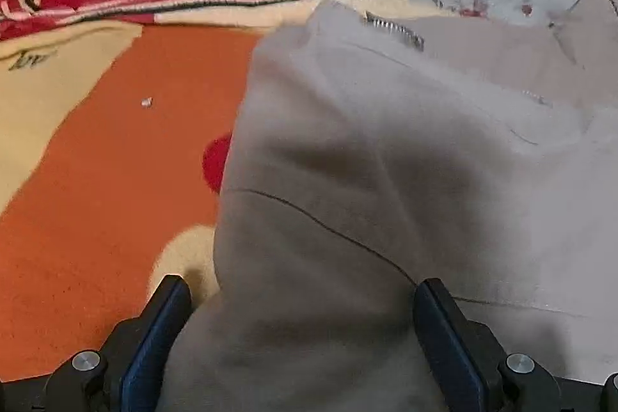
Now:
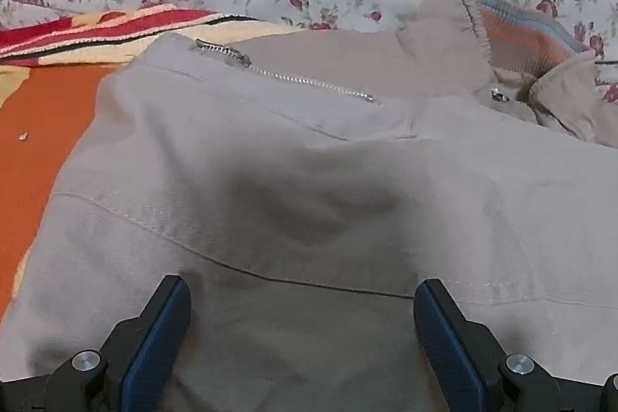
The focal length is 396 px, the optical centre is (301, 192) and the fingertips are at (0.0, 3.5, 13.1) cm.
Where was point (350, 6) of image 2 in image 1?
out of view
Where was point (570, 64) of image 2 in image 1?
out of view
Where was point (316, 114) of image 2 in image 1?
[504, 112]
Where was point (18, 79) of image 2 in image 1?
[128, 36]
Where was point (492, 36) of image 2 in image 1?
out of view
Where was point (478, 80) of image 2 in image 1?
out of view
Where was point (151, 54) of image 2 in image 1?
[324, 25]
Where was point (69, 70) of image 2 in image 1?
[193, 31]
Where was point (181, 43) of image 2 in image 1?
[349, 14]
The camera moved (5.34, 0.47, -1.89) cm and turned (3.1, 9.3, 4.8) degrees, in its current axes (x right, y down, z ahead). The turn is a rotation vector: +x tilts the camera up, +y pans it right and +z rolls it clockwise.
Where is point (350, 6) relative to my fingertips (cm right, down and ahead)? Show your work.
Same point in image 1: out of view, so can't triangulate
Depth ≈ 26.6 cm
Right of the camera ≈ 3.6 cm
Down from the camera ≈ -13.6 cm
From the fingertips = (right, down, depth) − fingertips = (3.6, -13.6, 26.6) − (0.0, 3.5, 13.1) = (3.6, -17.1, 13.5) cm
If I closed now, would that point be between the fingertips? no
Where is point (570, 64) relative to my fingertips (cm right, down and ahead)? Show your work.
Same point in image 1: out of view, so can't triangulate
Depth ≈ 22.8 cm
Right of the camera ≈ 19.5 cm
Down from the camera ≈ -9.2 cm
From the fingertips = (right, down, depth) − fingertips = (19.5, -9.2, 22.8) − (0.0, 3.5, 13.1) = (19.5, -12.7, 9.7) cm
If I closed now, would that point be between the fingertips? no
